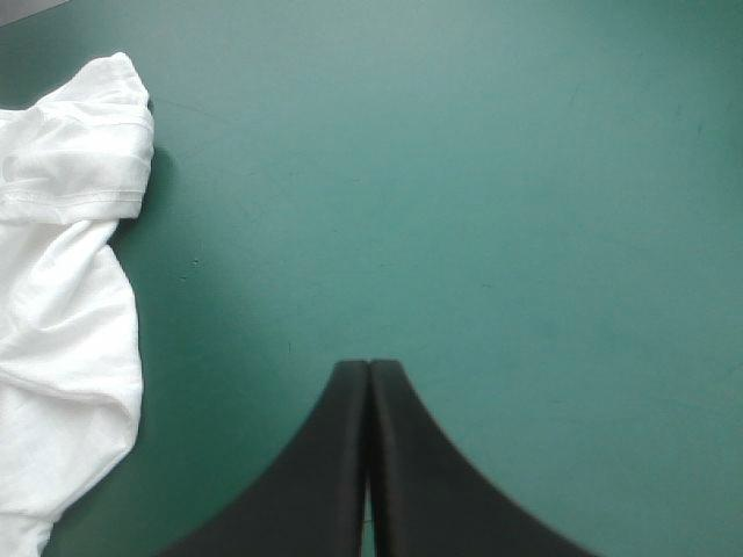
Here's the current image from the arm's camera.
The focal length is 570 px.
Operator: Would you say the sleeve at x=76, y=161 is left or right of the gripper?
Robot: left
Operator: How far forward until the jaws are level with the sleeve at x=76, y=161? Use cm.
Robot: 26
